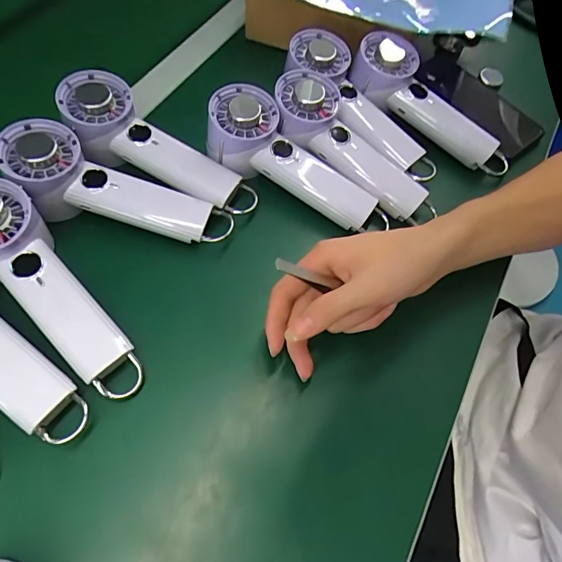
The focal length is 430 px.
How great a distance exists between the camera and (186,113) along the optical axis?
1.851ft

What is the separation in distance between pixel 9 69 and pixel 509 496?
2.298 feet

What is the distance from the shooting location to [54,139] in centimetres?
35.5

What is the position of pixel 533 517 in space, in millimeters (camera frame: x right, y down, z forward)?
(218, 205, 375)

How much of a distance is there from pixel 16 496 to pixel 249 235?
0.867ft

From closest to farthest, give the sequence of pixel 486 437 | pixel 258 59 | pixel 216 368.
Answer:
pixel 216 368
pixel 486 437
pixel 258 59

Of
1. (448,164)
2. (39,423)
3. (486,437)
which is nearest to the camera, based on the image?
(39,423)

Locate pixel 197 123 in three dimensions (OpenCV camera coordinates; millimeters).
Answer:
(-116, -219, 604)

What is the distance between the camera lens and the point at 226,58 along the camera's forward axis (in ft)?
1.892

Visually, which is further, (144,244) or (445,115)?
(445,115)

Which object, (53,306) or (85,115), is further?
(85,115)

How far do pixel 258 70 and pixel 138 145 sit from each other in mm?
314

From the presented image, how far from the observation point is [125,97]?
394 millimetres

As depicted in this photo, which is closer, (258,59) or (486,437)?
(486,437)

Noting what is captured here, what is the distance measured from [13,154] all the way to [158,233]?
12.7 centimetres

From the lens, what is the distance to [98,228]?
0.382 metres

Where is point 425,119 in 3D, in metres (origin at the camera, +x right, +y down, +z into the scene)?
(0.152, -0.169, 0.454)

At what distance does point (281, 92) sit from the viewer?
0.410m

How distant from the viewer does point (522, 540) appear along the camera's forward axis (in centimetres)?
37.2

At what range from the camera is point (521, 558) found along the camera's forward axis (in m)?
0.369

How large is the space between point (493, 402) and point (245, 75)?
0.527 meters

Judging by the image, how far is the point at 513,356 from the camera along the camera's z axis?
452 mm

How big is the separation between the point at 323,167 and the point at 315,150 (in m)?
0.020
